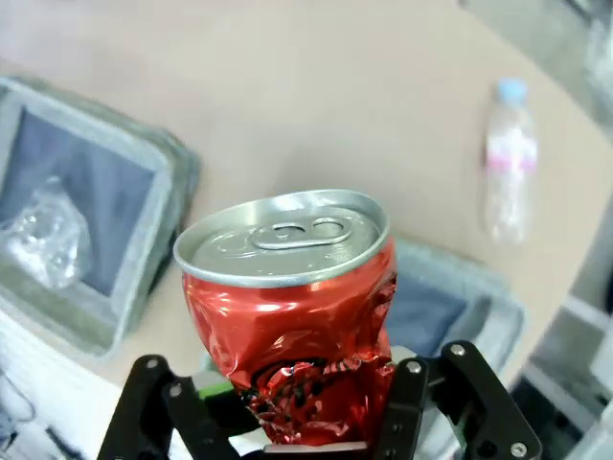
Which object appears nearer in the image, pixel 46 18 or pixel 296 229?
pixel 296 229

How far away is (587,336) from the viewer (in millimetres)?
1313

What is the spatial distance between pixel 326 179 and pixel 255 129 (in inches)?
3.34

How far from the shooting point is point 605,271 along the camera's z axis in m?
1.277

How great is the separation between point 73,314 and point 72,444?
1.696 feet

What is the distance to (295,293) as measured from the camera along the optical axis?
3.88 inches

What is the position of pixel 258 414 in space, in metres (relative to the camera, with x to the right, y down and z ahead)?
(-0.015, 0.057, 0.105)

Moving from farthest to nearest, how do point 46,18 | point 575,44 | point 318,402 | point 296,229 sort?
1. point 575,44
2. point 46,18
3. point 296,229
4. point 318,402

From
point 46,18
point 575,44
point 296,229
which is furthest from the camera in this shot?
point 575,44

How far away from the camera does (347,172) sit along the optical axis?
341mm

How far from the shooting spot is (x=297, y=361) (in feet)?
0.341

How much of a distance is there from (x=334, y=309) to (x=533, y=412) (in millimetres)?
1598

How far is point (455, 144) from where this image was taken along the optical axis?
0.339 meters

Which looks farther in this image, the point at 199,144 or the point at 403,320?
the point at 403,320

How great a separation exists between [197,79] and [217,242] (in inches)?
10.04

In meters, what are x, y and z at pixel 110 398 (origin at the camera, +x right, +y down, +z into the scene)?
(-0.368, 0.301, 0.547)

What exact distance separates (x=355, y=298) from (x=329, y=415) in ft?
0.136

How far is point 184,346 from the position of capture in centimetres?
37.2

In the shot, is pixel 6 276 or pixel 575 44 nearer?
pixel 6 276

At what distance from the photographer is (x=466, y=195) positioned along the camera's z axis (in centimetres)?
35.1

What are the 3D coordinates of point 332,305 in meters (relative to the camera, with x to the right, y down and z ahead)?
(0.008, 0.019, 0.099)

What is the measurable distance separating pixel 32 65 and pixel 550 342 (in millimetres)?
1930

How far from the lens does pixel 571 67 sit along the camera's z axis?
1.080m
